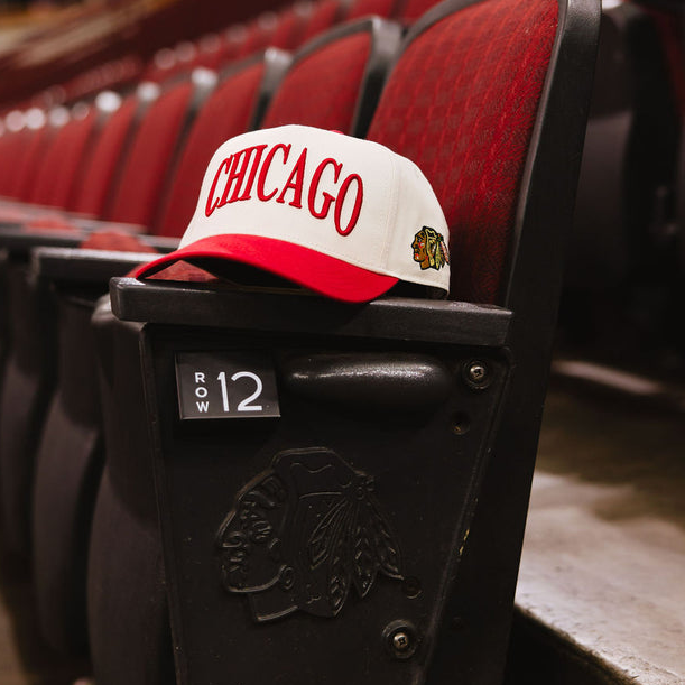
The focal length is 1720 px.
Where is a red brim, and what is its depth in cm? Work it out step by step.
Position in the image: (281, 264)
Opposite edges: (136, 268), (395, 283)
Size in pixels = sqrt((395 - 136)^2 + (283 - 268)^2) = 259 px
Actual size ≈ 18.2 cm
Depth = focal length * actual size / size in pixels = 1720 * 18.2 / 259 = 120.9 cm
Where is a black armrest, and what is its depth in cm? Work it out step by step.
Position in the image: (314, 313)
Opposite edges: (114, 298), (506, 327)
Size in pixels = sqrt((506 - 114)^2 + (327 - 298)^2) = 393 px
Actual size ≈ 28.0 cm
Depth = focal length * actual size / size in pixels = 1720 * 28.0 / 393 = 122.5 cm
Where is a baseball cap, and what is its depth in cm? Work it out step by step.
Position in the image: (318, 214)
Opposite edges: (197, 200), (446, 231)
Size in pixels = sqrt((446 - 197)^2 + (231 - 200)^2) = 251 px
Actual size ≈ 18.0 cm
Depth = focal length * actual size / size in pixels = 1720 * 18.0 / 251 = 123.3 cm
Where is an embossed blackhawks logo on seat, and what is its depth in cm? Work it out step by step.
Position in the image: (306, 536)
Opposite edges: (224, 580), (375, 502)
Size in pixels = sqrt((375 - 224)^2 + (580 - 502)^2) = 170 px
Actual size ≈ 12.2 cm
Depth = focal length * actual size / size in pixels = 1720 * 12.2 / 170 = 123.4 cm
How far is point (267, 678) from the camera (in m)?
1.243
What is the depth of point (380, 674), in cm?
127.0
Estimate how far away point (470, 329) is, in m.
1.249
